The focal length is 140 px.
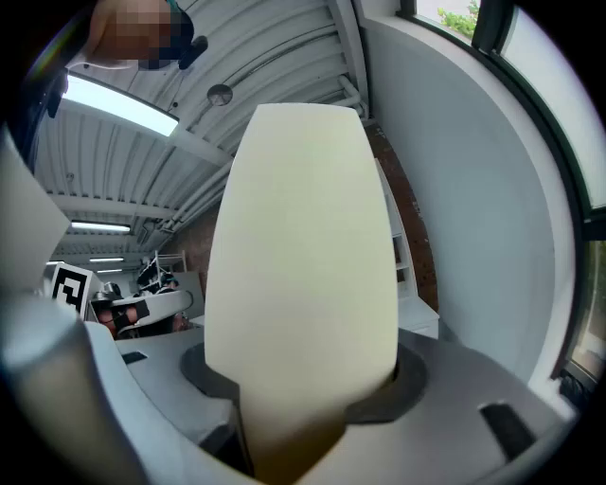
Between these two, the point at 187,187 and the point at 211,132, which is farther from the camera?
the point at 187,187

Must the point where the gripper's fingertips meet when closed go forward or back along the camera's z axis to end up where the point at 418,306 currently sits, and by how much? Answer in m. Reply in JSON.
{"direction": "forward", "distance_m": 0.679}

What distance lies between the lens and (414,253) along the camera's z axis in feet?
3.981

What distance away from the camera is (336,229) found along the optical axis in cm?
6.2

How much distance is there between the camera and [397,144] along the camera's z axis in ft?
3.841

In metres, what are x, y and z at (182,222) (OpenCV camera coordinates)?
(-2.445, -0.417, 2.369)

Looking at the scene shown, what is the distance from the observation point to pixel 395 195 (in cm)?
129.4

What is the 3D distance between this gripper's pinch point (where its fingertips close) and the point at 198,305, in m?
2.959

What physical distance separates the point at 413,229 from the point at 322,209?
1.590 m

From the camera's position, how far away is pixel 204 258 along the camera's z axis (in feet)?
7.705

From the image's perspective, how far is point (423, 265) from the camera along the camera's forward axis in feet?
3.841

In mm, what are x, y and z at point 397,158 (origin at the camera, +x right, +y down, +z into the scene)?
(1033, -928, 1279)

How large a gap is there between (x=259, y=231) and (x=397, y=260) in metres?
1.455

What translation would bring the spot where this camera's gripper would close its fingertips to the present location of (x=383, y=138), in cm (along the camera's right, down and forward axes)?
(93.4, -126.7, 122.0)

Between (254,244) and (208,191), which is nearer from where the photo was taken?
(254,244)

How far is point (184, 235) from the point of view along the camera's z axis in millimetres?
2724

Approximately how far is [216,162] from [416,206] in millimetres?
2457

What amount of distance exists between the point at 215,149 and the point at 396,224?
221.3cm

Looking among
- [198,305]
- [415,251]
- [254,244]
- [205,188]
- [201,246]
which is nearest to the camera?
[254,244]

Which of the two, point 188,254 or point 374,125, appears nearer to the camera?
point 374,125

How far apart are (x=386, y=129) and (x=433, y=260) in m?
1.500

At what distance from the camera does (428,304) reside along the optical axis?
1.135m

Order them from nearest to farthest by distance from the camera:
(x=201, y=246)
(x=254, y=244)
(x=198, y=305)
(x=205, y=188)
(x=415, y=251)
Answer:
(x=254, y=244)
(x=415, y=251)
(x=205, y=188)
(x=198, y=305)
(x=201, y=246)

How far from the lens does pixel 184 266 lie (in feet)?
8.333

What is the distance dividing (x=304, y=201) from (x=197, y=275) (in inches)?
121.08

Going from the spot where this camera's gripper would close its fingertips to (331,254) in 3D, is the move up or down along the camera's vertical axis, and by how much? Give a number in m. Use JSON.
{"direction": "up", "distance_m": 0.048}

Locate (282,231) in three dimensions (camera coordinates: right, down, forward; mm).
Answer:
(-9, -5, 62)
